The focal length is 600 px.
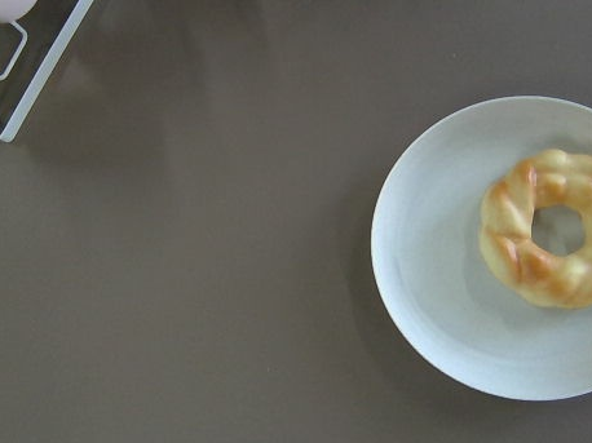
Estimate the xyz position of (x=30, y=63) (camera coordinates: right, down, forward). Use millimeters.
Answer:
(-211, -125, 474)

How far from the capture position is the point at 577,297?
0.39 m

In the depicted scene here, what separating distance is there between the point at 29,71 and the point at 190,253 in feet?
0.65

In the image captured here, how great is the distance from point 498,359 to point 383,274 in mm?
95

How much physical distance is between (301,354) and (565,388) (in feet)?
0.57

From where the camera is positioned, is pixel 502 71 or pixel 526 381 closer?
pixel 526 381

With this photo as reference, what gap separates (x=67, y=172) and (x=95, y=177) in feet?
0.08

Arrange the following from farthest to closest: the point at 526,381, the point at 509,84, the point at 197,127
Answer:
the point at 197,127, the point at 509,84, the point at 526,381

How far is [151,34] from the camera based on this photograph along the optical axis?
1.543 feet

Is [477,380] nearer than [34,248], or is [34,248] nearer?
[477,380]

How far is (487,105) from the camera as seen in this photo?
41.1 cm

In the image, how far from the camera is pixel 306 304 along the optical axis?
432mm

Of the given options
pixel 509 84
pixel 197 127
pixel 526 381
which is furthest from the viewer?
pixel 197 127

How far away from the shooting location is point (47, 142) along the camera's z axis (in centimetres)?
47.3

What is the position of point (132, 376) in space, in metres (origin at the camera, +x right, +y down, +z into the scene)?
(-0.121, 0.115, 0.443)

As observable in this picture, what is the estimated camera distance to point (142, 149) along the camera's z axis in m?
0.46

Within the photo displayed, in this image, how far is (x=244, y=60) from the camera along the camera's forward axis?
18.02 inches

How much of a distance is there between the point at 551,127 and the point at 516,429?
0.673 feet

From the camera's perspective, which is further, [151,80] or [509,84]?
[151,80]

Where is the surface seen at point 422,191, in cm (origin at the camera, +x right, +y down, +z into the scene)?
(8.8, -2.1, 42.1)

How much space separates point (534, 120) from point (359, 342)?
19.4cm

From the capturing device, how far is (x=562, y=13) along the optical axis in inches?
16.88

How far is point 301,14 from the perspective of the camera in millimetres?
455
